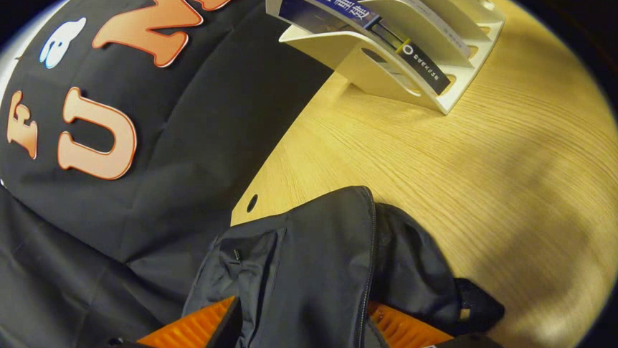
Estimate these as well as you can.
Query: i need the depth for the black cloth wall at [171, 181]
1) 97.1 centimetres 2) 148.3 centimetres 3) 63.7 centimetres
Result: 3) 63.7 centimetres
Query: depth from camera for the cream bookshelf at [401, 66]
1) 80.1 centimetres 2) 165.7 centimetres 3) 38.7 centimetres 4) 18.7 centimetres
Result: 4) 18.7 centimetres
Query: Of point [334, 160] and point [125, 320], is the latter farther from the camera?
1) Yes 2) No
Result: 1) Yes
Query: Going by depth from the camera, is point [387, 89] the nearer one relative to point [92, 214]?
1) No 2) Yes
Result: 2) Yes
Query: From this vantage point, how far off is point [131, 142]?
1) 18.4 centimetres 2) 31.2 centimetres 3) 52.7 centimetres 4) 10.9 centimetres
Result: 3) 52.7 centimetres
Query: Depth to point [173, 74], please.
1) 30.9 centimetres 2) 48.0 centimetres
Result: 2) 48.0 centimetres
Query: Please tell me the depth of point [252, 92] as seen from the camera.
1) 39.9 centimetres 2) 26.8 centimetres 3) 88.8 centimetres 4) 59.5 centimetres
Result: 4) 59.5 centimetres
